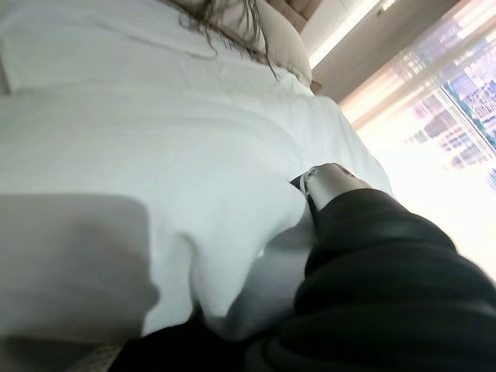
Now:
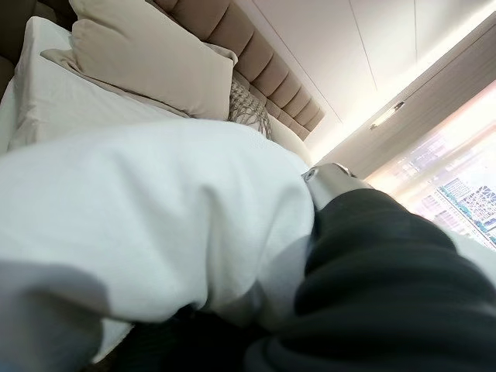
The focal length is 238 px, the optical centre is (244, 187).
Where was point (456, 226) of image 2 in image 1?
[454, 126]
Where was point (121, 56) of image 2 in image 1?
out of view
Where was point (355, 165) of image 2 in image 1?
[357, 64]
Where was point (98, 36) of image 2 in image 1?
out of view
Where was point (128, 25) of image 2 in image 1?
out of view
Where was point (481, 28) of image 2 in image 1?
out of view
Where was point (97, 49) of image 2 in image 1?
out of view
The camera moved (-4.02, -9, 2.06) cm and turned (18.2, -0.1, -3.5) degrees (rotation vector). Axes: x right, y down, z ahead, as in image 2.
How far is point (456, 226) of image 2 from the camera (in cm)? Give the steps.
Match in image 1: (454, 126)
Lens distortion: too large to triangulate
Depth ≈ 231.7 cm
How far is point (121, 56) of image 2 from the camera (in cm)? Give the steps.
Match in image 1: out of view, so can't triangulate
Depth ≈ 70.4 cm
